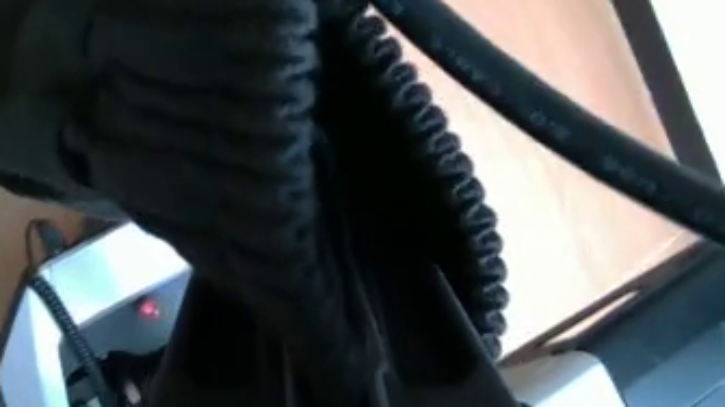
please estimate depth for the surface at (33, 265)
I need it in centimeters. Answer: 90.1 cm
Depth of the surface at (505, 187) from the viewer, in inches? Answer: 60.9 in
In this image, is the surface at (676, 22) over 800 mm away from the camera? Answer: Yes
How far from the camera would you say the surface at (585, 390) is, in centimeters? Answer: 40.5 cm
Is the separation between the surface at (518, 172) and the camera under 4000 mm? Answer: Yes
